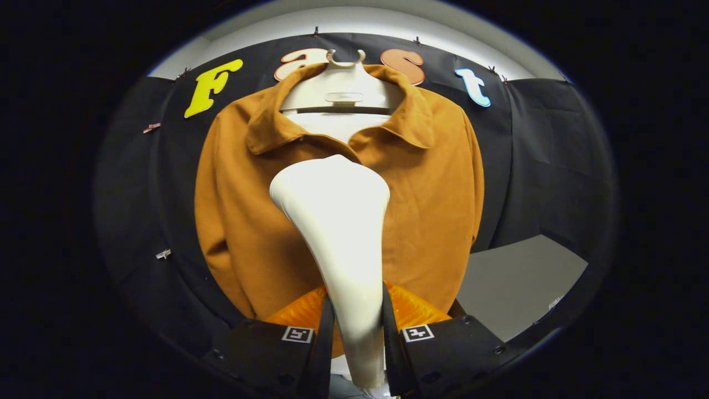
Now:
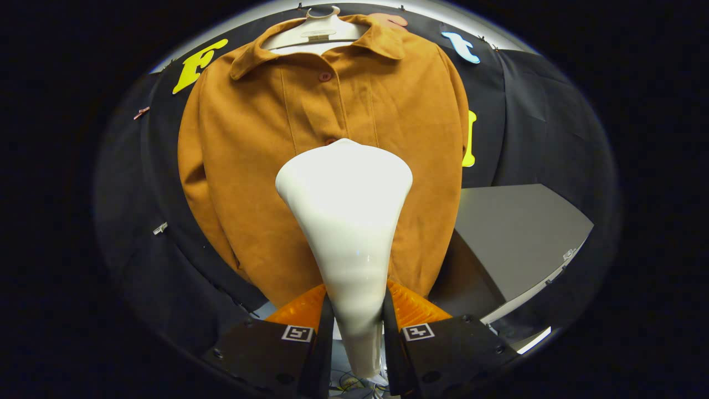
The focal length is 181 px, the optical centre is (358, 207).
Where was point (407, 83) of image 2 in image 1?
[432, 180]
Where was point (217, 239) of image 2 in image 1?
[236, 302]
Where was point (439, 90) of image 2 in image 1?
[460, 182]
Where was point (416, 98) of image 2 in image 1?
[438, 195]
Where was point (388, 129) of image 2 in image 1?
[408, 231]
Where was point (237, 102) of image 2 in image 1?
[259, 185]
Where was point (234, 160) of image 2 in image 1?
[257, 246]
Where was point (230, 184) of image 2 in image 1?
[253, 266]
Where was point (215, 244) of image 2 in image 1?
[233, 305]
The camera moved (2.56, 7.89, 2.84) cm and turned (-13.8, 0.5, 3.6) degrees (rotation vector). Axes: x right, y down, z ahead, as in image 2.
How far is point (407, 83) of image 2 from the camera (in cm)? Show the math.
Match in image 1: (432, 180)
Lens distortion: too large to triangulate
Depth ≈ 16.7 cm
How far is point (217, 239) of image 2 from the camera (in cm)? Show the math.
Match in image 1: (236, 302)
Lens distortion: too large to triangulate
Depth ≈ 21.3 cm
